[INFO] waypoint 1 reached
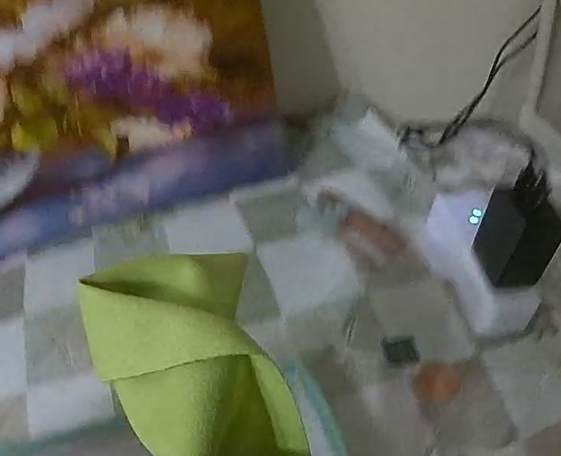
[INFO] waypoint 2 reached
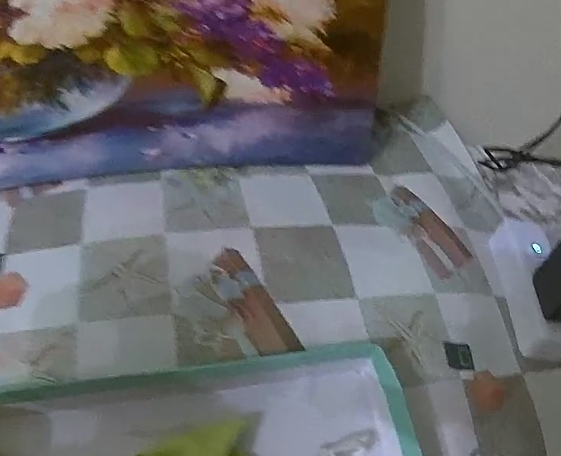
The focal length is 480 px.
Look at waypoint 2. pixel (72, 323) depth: 0.27 meters
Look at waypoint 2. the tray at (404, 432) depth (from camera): 0.23 meters
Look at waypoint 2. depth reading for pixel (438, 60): 0.46 meters
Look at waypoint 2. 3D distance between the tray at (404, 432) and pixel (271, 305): 0.12 meters
